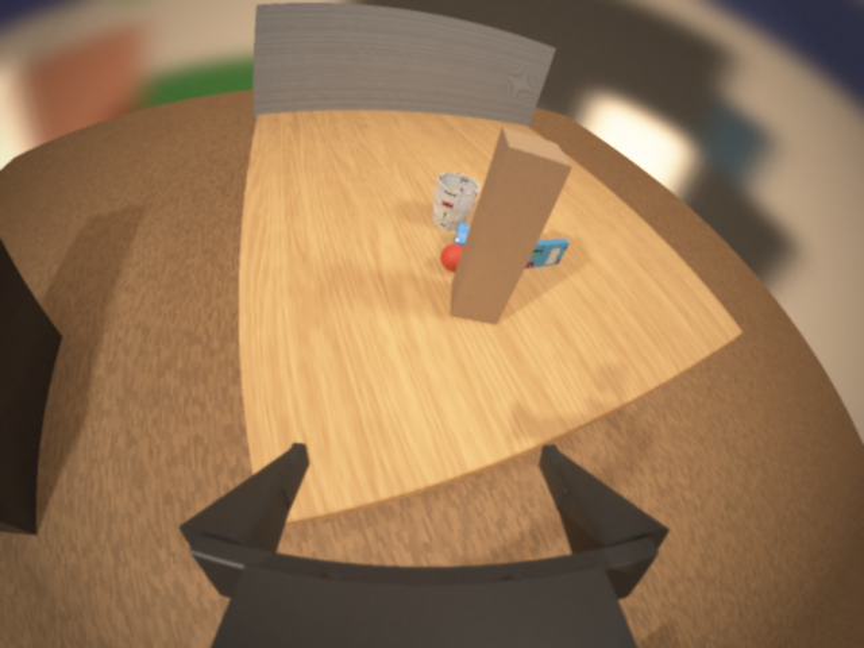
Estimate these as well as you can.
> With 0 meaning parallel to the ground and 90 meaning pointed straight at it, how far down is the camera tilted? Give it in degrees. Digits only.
48
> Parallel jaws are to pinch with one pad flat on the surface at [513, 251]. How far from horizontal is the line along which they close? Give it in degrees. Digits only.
0
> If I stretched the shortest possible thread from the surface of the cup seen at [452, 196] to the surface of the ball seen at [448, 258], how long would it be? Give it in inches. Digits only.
2.9
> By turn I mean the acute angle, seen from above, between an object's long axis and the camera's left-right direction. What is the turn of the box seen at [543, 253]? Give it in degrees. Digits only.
24
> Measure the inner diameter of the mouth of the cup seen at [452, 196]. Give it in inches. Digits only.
2.6
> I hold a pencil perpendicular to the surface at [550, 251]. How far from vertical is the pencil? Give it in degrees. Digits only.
89
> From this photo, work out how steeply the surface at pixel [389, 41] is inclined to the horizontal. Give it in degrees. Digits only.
90
